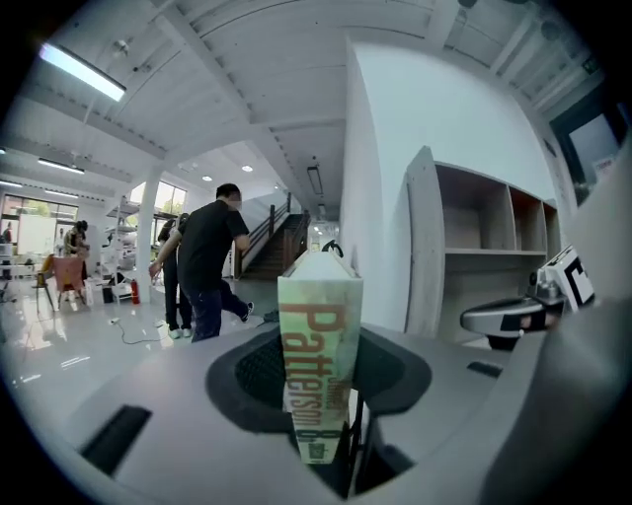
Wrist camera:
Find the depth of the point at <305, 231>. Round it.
From the viewpoint of this photo, the point at <305, 231> is 481 cm away.
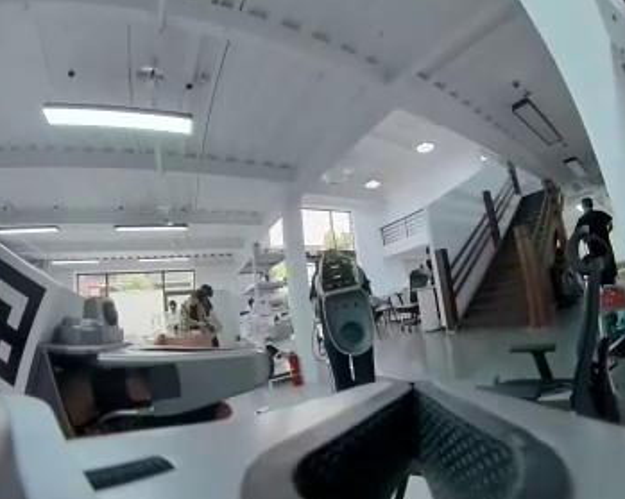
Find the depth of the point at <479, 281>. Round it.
From the viewpoint of this photo, the point at <479, 281> is 365 cm away.
